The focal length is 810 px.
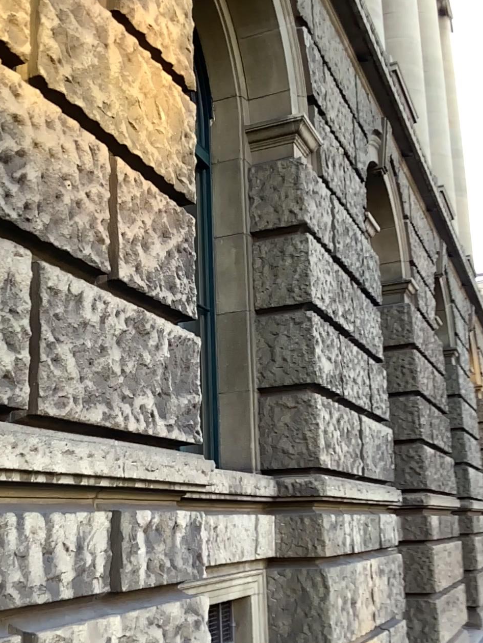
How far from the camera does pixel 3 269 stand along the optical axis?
2.14 m

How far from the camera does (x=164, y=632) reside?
2.69 m

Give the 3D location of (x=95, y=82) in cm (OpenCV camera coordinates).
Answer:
(-49, -80, 275)

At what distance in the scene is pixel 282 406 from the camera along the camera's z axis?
4.86m

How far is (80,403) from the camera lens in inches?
94.7

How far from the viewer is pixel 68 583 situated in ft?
7.28

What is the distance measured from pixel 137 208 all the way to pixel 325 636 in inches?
124

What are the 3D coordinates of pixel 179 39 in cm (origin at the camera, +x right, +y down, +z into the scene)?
(-26, -120, 352)

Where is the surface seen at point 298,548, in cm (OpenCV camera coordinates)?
(33, 134, 475)

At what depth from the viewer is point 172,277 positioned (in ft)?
10.5

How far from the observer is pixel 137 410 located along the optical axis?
109 inches

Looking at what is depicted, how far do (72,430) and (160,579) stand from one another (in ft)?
2.37

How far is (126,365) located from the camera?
2.72 metres

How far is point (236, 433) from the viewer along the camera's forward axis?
16.1 feet
